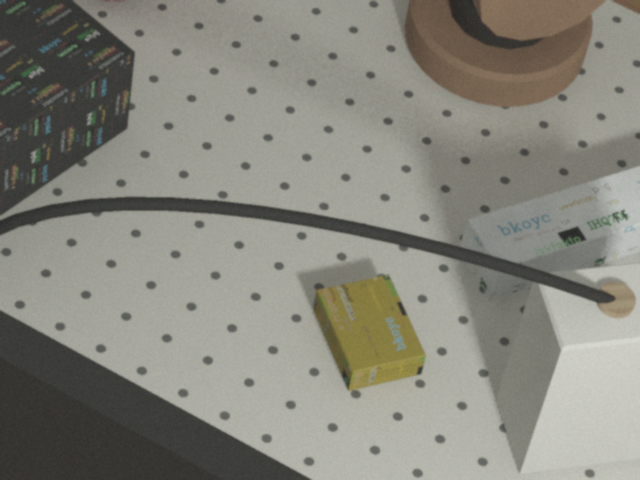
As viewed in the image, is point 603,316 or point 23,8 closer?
point 603,316

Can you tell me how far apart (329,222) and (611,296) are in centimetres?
20.8

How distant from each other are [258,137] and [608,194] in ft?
0.820

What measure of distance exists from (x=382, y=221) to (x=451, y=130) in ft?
0.336

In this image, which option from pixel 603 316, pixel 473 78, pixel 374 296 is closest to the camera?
pixel 603 316

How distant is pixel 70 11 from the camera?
1.782 m

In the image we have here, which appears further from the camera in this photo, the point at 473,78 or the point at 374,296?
the point at 473,78

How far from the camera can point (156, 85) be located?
1860 mm

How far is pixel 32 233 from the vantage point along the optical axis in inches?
69.46

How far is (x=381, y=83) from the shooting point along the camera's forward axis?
6.193 ft

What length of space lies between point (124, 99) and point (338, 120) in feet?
0.528

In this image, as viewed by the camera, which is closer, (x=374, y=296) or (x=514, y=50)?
(x=374, y=296)

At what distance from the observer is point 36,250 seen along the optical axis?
1.756 meters

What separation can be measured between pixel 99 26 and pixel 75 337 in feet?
0.718

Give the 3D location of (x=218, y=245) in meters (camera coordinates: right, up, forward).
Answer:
(-0.069, -0.004, 1.778)

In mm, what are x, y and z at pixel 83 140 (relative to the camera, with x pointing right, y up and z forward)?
(-163, 68, 1791)

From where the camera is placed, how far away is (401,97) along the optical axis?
6.173 feet

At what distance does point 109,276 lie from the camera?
5.741ft

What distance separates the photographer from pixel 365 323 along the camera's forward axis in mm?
1724

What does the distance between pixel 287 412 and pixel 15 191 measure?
24.4 cm

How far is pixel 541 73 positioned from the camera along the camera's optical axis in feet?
6.125

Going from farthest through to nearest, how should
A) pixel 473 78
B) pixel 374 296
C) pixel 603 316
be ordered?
1. pixel 473 78
2. pixel 374 296
3. pixel 603 316

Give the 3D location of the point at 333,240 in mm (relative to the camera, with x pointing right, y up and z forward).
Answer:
(9, 0, 1793)
